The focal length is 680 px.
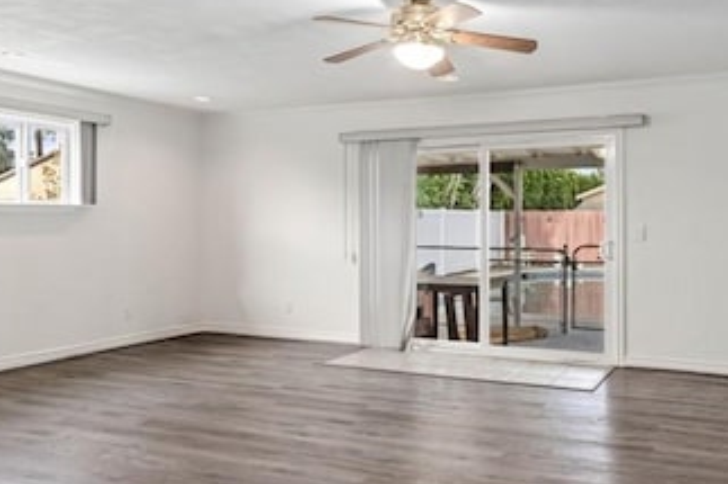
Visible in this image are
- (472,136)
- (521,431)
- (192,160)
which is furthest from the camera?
(192,160)

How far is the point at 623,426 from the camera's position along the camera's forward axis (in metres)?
4.01

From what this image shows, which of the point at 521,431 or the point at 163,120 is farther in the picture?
the point at 163,120

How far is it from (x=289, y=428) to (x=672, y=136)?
3.83m

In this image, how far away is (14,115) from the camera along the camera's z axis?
597 cm

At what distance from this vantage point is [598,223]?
230 inches

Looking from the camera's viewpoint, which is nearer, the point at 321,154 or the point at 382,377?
the point at 382,377

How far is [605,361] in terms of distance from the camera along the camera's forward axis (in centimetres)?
570

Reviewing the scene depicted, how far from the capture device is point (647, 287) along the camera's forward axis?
5.55m

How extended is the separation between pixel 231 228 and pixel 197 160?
859mm

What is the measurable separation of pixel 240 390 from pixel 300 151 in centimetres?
298

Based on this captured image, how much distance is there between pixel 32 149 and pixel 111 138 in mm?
727

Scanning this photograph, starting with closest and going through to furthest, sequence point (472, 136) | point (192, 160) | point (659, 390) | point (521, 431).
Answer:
point (521, 431)
point (659, 390)
point (472, 136)
point (192, 160)

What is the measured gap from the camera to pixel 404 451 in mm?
3700

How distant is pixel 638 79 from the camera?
5488 mm

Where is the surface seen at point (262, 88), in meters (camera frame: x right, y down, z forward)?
(-0.90, -1.38, 6.19)

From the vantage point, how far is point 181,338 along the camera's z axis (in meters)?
7.44

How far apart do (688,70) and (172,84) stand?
432 centimetres

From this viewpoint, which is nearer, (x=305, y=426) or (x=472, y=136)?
(x=305, y=426)

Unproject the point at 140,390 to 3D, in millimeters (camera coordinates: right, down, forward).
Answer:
(-1625, 1095, 5158)

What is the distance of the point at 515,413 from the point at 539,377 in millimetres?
1007

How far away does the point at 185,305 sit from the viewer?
7.72 m

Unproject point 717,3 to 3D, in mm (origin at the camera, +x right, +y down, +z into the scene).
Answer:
(1928, -1299, 3540)
